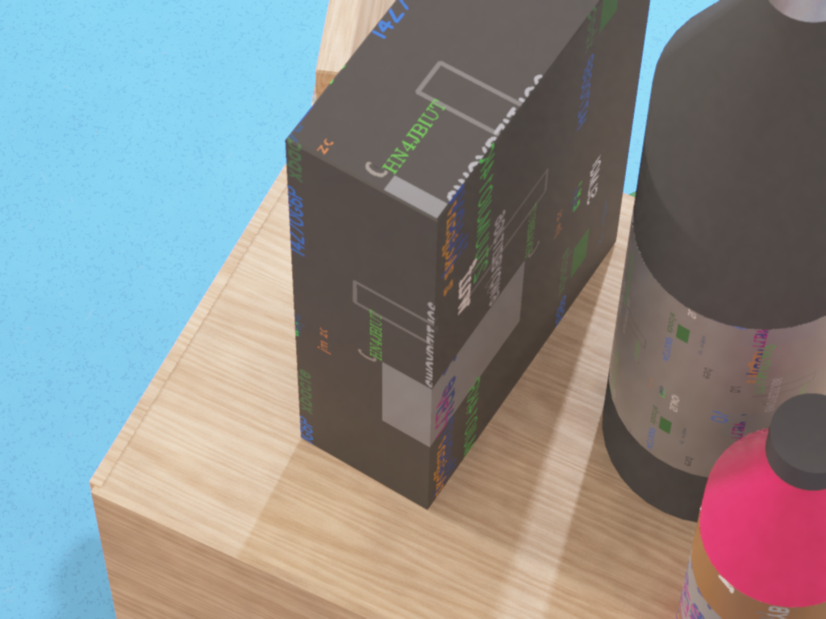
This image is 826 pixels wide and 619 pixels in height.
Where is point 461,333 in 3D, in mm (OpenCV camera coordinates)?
(18, 9, 997)

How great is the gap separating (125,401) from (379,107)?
744 mm

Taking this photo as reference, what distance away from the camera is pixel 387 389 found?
3.345ft

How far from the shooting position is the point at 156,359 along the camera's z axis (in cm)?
165.2

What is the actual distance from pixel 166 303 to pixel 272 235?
1.743ft

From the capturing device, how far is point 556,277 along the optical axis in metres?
1.086

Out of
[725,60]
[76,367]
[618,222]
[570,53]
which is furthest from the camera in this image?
[76,367]

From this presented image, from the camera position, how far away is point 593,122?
3.335 ft

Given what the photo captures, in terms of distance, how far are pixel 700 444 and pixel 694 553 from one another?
0.059m

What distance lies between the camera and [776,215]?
0.886 meters

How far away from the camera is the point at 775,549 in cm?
92.9

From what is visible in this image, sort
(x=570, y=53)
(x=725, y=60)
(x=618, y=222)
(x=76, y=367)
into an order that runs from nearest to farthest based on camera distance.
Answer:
1. (x=725, y=60)
2. (x=570, y=53)
3. (x=618, y=222)
4. (x=76, y=367)

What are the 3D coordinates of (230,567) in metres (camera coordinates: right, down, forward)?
(-0.072, 0.103, 1.085)

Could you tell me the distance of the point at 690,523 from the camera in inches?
42.67

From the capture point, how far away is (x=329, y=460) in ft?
3.597

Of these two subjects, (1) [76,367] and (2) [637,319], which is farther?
(1) [76,367]

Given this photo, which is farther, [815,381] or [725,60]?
[815,381]

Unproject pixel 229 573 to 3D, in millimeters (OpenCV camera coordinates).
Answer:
(-73, 105, 1090)

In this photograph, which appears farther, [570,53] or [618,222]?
[618,222]

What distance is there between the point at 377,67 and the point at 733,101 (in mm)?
129

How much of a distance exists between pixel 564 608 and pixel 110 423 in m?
0.615

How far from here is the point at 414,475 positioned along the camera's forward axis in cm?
106.6

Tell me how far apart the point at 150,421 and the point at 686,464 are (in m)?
0.219
